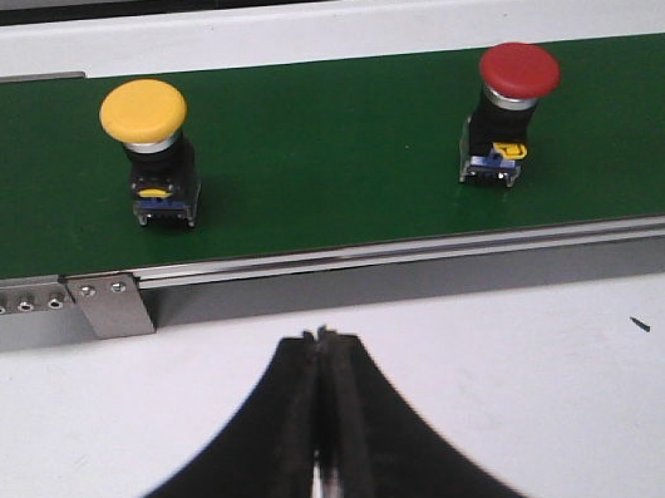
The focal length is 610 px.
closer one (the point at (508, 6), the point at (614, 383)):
the point at (614, 383)
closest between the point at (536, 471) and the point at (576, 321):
the point at (536, 471)
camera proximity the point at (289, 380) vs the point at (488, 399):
the point at (289, 380)
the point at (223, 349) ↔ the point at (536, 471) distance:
0.186 meters
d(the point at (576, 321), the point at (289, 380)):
0.331 meters
